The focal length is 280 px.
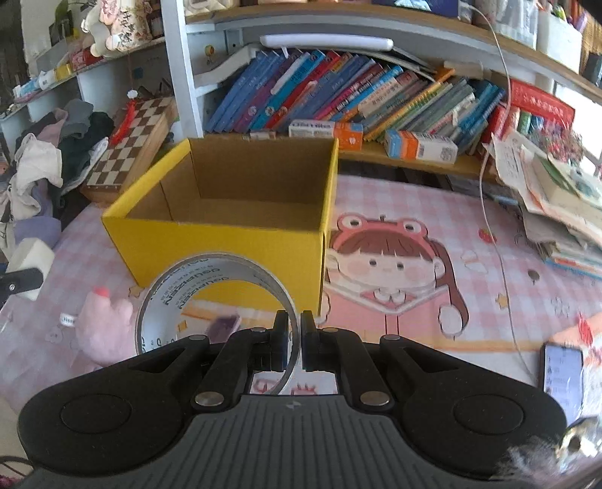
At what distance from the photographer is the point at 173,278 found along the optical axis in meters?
0.125

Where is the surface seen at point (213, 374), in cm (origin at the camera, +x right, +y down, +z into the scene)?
(-1.9, 3.1, 6.4)

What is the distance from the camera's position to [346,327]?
28.5 cm

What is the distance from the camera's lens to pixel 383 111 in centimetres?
49.7

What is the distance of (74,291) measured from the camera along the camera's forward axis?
326mm

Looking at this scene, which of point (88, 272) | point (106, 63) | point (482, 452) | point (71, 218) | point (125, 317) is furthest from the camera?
point (106, 63)

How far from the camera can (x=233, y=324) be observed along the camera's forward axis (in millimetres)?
242

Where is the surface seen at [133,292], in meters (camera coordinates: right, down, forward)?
(-0.206, 0.054, 0.326)

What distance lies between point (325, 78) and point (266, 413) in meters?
0.570

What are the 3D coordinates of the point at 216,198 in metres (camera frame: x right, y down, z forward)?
(-0.127, -0.089, 0.466)

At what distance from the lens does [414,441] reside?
41mm

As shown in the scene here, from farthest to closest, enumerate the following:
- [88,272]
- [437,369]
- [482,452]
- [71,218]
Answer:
1. [71,218]
2. [88,272]
3. [437,369]
4. [482,452]

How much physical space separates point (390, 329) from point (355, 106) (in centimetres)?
43.6

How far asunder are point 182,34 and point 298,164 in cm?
35.3

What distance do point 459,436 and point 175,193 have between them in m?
0.422

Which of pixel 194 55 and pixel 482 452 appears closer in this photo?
pixel 482 452

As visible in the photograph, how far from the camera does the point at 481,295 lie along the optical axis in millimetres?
298

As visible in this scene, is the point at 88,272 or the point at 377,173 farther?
the point at 377,173

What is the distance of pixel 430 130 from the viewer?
1.600 ft

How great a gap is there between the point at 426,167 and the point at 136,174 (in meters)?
0.562

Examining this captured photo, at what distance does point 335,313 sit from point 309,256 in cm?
10.1

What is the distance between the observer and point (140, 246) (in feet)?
0.862
